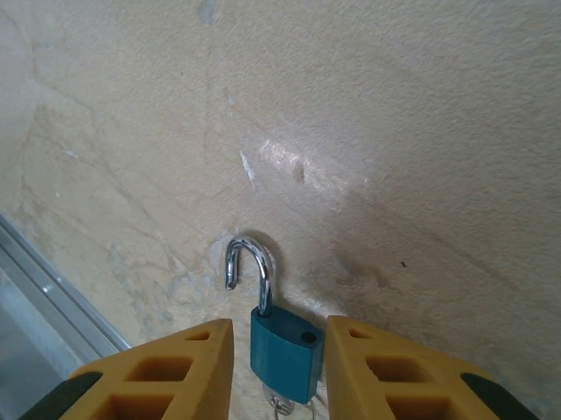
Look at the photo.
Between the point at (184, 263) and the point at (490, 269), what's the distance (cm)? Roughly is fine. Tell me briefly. Approximately 11 cm.
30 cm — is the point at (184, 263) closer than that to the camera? yes
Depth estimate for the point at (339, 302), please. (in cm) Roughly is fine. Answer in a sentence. Its depth is about 10 cm.
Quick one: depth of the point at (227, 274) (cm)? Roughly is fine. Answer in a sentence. The point at (227, 274) sits about 12 cm away.
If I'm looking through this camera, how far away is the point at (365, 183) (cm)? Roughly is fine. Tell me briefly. Looks like 9 cm.
